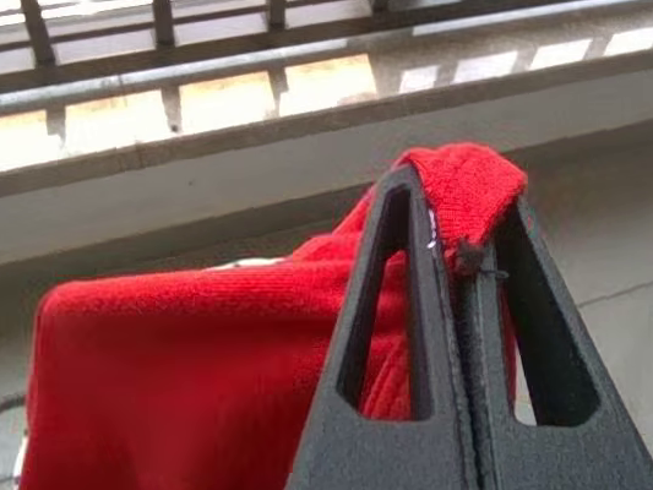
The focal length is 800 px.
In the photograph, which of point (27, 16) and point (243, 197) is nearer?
point (27, 16)

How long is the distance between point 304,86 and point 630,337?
2.008 ft

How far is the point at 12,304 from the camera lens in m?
1.100

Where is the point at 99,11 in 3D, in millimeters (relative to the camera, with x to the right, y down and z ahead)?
(-259, -268, 918)

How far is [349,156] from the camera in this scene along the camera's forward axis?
1.070 metres

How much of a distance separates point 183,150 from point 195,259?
0.238 m

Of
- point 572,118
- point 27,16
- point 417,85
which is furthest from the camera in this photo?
point 572,118

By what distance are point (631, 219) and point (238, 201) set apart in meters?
0.640

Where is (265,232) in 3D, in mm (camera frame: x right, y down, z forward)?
(-89, -19, 1177)

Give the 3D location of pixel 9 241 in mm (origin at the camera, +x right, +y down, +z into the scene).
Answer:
(-389, -4, 1000)

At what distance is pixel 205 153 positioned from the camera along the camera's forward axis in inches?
37.80

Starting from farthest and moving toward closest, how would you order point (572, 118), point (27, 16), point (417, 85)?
point (572, 118) → point (417, 85) → point (27, 16)

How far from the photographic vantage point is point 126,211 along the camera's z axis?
1.022 metres

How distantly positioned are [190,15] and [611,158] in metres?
0.760

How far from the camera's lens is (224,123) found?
93.8cm

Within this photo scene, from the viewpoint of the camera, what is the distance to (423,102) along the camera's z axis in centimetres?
100.9

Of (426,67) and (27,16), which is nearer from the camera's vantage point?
(27,16)

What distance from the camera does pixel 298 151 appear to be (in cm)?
102.5

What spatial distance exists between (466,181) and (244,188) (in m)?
0.933

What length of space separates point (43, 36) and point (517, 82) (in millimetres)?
584

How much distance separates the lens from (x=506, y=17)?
1.070 meters

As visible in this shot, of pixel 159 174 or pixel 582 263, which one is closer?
pixel 159 174

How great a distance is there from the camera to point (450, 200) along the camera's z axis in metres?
0.137
